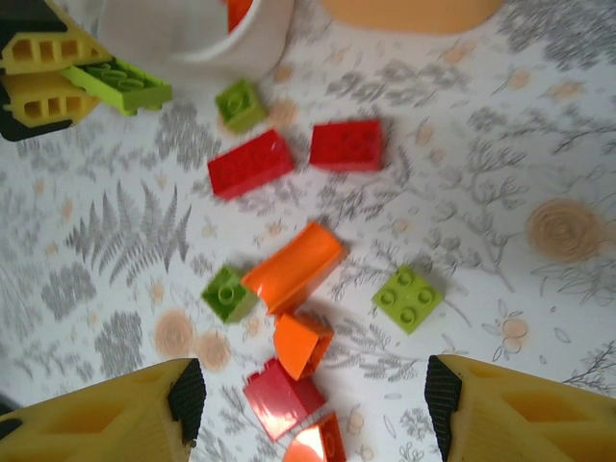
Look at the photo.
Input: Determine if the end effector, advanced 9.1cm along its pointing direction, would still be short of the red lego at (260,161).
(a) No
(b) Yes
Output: b
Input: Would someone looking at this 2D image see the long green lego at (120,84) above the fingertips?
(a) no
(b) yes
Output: b
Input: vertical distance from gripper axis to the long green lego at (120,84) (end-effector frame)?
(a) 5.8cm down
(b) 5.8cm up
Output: b
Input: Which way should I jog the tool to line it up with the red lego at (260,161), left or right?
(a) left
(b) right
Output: a
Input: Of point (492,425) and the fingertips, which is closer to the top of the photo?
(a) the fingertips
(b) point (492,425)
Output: a
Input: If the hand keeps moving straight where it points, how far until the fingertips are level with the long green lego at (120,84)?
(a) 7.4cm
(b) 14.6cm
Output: b
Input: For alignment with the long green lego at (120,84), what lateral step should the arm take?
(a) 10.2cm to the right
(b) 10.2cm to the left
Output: b
